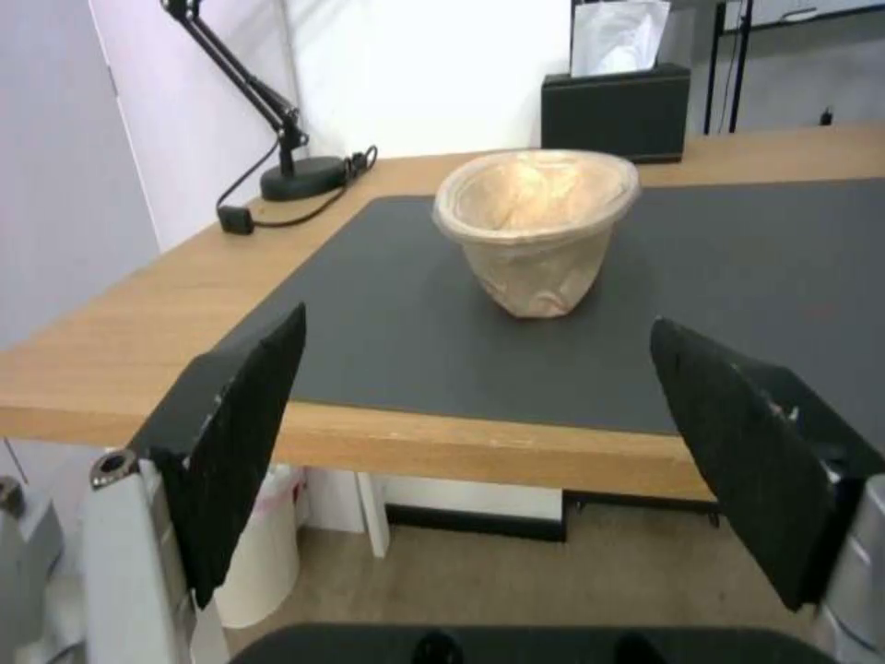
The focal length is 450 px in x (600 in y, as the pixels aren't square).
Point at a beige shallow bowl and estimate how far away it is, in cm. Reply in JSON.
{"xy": [533, 215], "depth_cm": 40.7}
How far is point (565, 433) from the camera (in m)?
0.252
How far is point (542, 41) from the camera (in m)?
0.754
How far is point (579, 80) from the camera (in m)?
0.625
